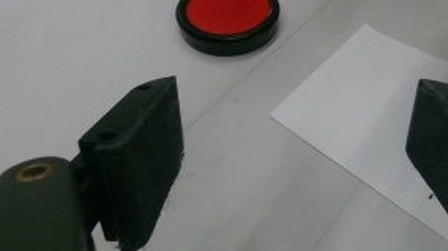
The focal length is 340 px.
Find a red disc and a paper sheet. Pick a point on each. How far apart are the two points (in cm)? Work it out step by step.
Red disc: pixel (227, 10), depth ≈ 22.7 cm
Paper sheet: pixel (346, 111), depth ≈ 19.8 cm
Gap in the image plane ≈ 10.0 cm
Depth gap = 22.7 − 19.8 = 2.9 cm
Total distance = √(gap in the image plane² + depth gap²) = √(10.0² + 2.9²) = 10.4 cm
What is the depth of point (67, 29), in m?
0.23
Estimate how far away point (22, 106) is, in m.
0.20
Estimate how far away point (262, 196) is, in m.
0.17
